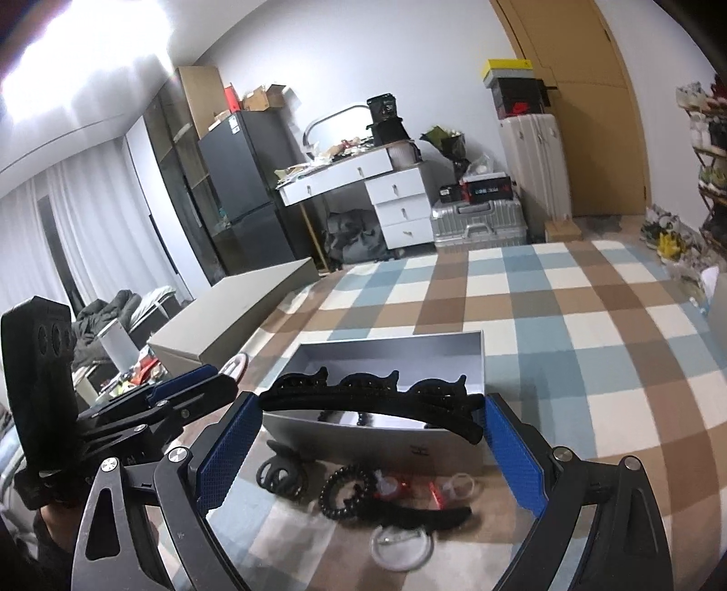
Give an estimate of the distance between the point at (195, 177) and the long black hair clip at (373, 400). In millimetres, please. Number only. 2700
Ranking the point at (195, 177) and the long black hair clip at (373, 400) by distance from the camera, which comes out farther? point at (195, 177)
What's the 3D distance the point at (536, 227) to the point at (376, 529) in millimetres? Number only. 1570
